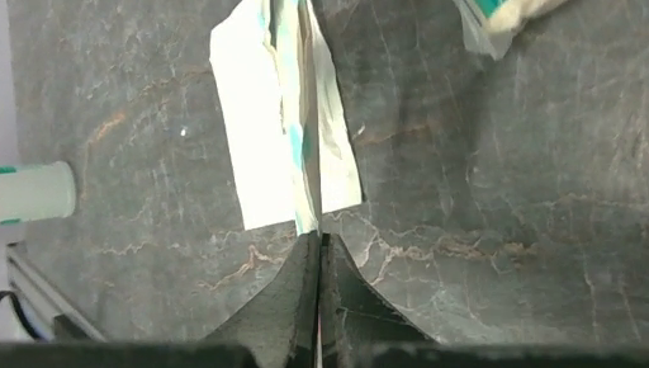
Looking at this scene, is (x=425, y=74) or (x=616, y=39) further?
(x=425, y=74)

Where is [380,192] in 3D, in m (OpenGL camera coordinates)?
(0.019, -0.003, -0.184)

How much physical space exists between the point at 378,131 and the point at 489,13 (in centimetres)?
5.7

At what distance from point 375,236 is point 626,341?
3.24 inches

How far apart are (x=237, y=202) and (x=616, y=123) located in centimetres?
16.8

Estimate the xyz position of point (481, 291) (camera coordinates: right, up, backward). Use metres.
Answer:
(0.045, -0.031, -0.158)

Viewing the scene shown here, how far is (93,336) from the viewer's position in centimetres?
43.4

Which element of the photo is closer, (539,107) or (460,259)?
(539,107)

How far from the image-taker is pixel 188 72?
275mm

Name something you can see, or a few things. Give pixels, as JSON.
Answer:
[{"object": "white-and-teal wrapper", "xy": [285, 130]}]

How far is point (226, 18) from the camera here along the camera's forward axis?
24.4cm

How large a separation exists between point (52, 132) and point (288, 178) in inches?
13.16

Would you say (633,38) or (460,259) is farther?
(460,259)

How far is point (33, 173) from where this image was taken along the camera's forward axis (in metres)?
0.417

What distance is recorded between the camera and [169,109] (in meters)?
0.295

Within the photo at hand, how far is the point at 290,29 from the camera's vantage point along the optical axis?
140mm

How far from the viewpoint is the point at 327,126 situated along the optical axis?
0.197m

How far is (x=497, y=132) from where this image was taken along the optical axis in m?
0.149
